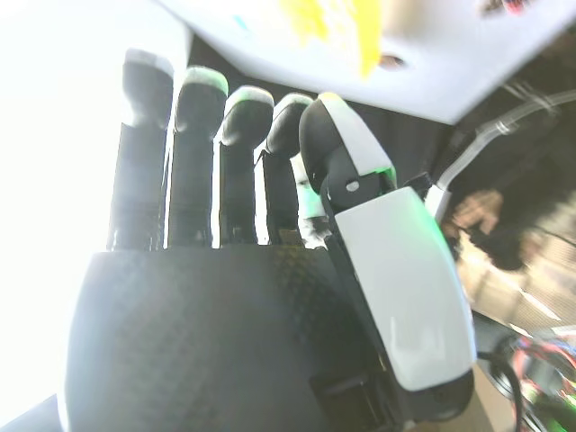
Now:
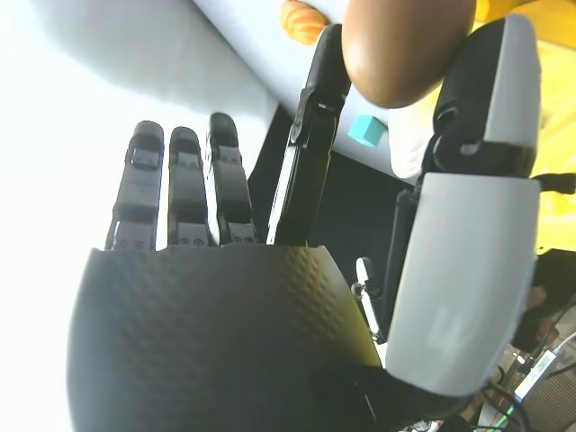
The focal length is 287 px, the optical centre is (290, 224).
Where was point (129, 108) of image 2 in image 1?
[71, 40]
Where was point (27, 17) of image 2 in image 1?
out of view
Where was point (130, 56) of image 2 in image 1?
out of view
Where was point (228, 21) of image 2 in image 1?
out of view
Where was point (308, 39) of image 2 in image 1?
out of view
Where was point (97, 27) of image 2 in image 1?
out of view
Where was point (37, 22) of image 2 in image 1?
out of view
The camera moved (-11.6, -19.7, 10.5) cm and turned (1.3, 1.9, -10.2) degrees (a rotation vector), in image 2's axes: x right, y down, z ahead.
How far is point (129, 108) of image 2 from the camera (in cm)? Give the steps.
Same point in image 1: (71, 40)
Lens distortion: too large to triangulate
Depth by eye ~ 29.8 cm
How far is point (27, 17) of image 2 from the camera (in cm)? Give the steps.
Same point in image 1: out of view, so can't triangulate
Depth by eye ~ 19.2 cm
